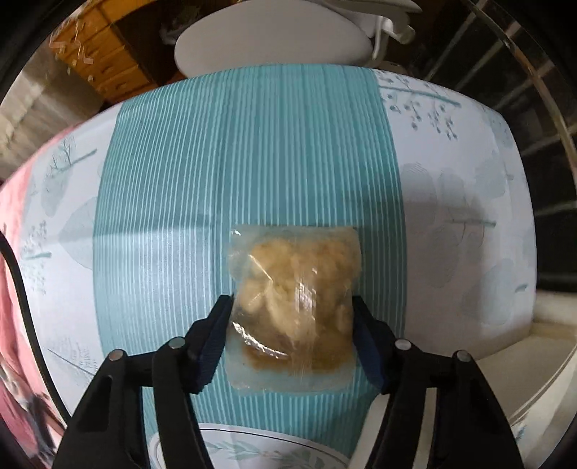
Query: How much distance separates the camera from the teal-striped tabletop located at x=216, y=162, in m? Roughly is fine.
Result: The teal-striped tabletop located at x=216, y=162 sits about 0.11 m away.
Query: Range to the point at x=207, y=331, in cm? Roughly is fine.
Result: Estimated at 8 cm.
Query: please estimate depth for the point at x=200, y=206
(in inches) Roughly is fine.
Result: Depth: 4 in.
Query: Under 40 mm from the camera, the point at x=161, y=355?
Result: no
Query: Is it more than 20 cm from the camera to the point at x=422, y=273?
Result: no
